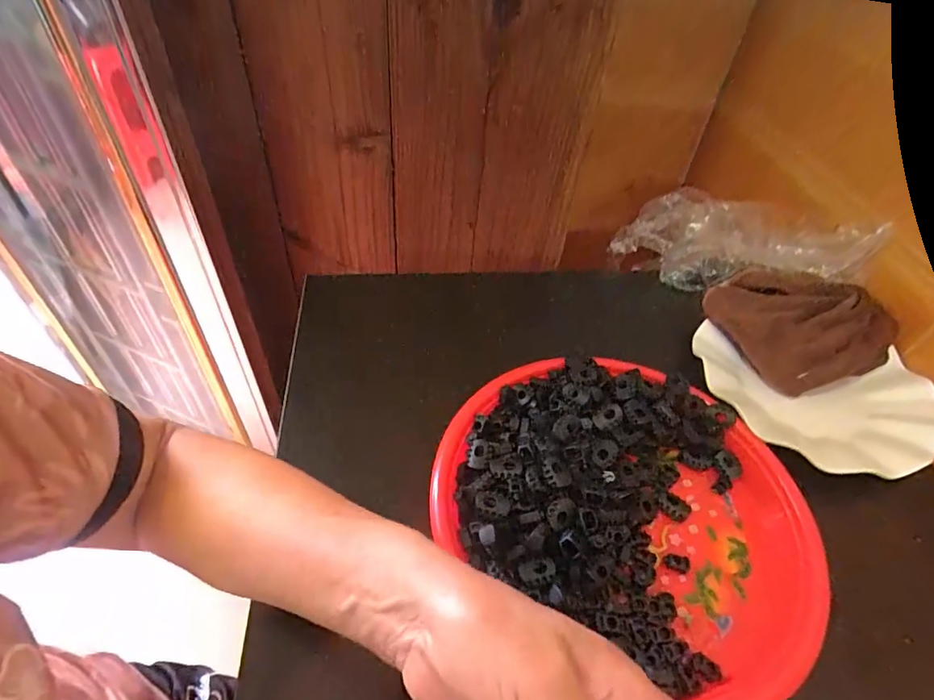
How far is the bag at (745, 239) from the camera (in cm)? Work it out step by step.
Opposite edges: (619, 230), (862, 275)
Physical size ≈ 25.1 cm
Size in the image = sqrt((862 - 619)^2 + (275 - 230)^2) = 247 px
Focal length ≈ 500 px
Depth = focal length * physical size / size in the image = 500 * 25.1 / 247 = 50.8 cm
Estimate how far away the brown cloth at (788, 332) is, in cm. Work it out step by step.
Opposite edges: (709, 321), (896, 321)
Physical size ≈ 16.4 cm
Size in the image = 896 - 709 = 187 px
Depth = focal length * physical size / size in the image = 500 * 16.4 / 187 = 43.9 cm
